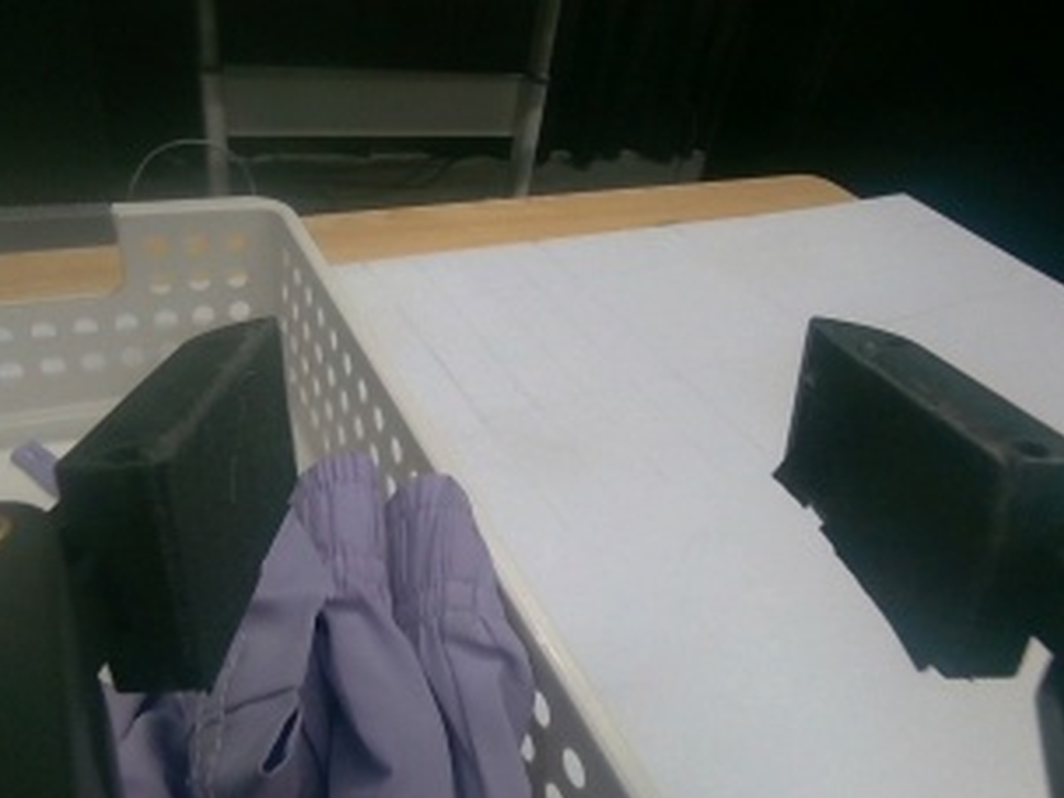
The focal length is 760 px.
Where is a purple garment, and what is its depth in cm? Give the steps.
Location: (446, 586)
Edges: (425, 670), (519, 644)
Size in the image = √((519 − 425)² + (670 − 644)²) = 98 px
Actual size ≈ 2.1 cm
Distance = focal length × actual size ÷ size in the image = 760 × 2.1 ÷ 98 = 16.3 cm
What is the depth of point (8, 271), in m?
0.403
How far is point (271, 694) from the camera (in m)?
0.119
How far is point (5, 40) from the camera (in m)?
1.304
